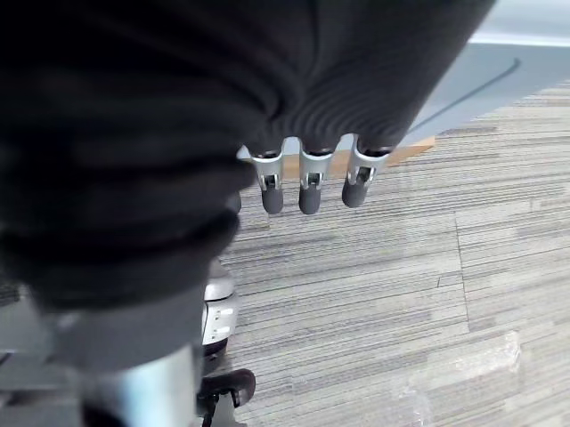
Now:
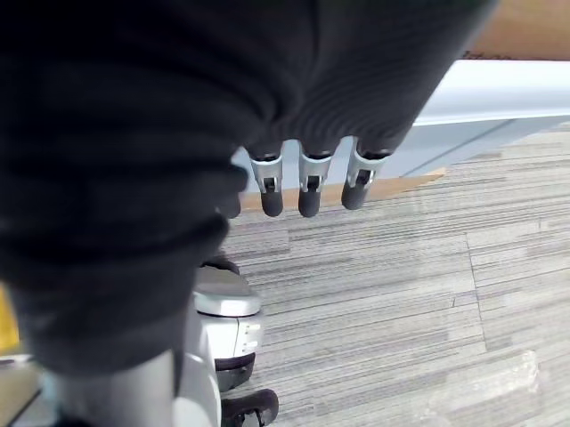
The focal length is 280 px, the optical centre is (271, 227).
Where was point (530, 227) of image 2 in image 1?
[521, 206]
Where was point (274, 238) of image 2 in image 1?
[252, 215]
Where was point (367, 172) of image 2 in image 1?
on the gripper
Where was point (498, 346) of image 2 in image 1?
[481, 326]
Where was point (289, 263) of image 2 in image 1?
[269, 241]
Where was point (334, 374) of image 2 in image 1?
[313, 354]
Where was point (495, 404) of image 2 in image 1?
[475, 383]
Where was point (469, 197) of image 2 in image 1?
[461, 173]
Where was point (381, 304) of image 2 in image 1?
[364, 284]
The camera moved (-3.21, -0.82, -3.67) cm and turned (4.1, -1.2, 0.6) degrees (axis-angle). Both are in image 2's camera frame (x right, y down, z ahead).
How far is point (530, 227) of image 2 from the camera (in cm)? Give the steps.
Same point in image 1: (521, 206)
Lens distortion: small
Corrected for the turn = (521, 206) rotated by (-4.1, 1.2, -0.6) degrees = (531, 223)
Parallax in y = 223 - 227 = -4 px, too small to triangulate
Estimated depth ≈ 74.5 cm
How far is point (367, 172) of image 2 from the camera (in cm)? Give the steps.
Same point in image 1: it moves with the camera, so can't triangulate
Estimated depth ≈ 14.0 cm
